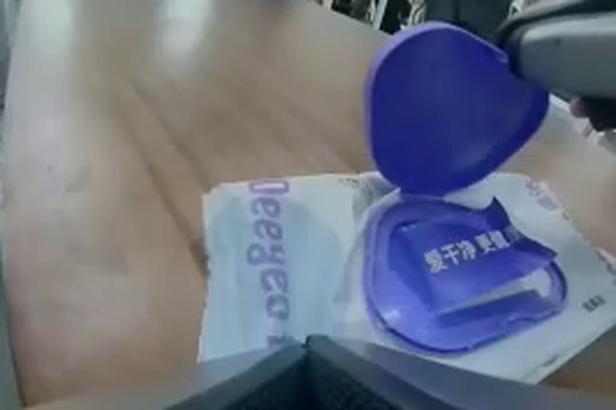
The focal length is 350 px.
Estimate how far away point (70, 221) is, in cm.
13.2
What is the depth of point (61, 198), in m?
0.14
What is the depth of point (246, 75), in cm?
30.3
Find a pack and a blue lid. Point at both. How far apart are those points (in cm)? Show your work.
Pack: pixel (262, 272), depth ≈ 12.3 cm
Blue lid: pixel (455, 105), depth ≈ 14.1 cm
Difference across the image ≈ 10.2 cm
Depth difference = 14.1 - 12.3 = 1.8 cm
Total distance = √(difference across the image² + depth difference²) = √(10.2² + 1.8²) = 10.4 cm
